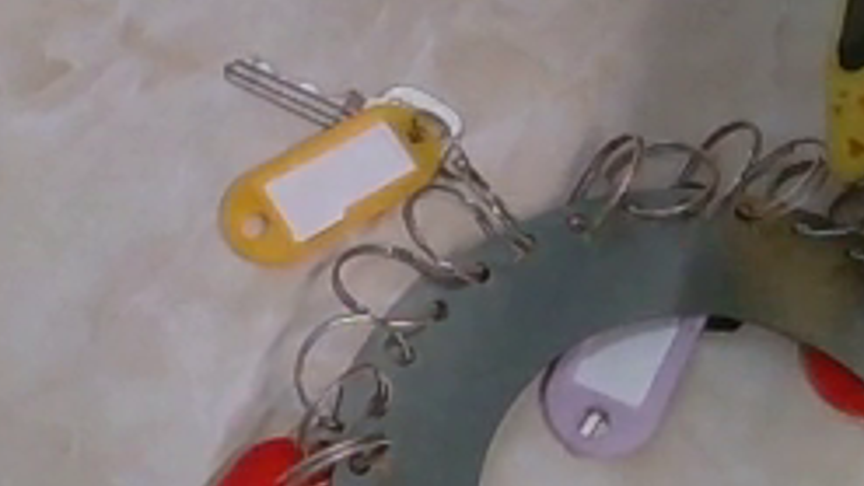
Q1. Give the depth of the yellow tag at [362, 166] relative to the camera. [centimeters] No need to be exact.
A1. 29cm

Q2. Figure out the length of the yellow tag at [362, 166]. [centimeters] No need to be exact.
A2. 5cm

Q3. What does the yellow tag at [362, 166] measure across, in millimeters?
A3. 21mm

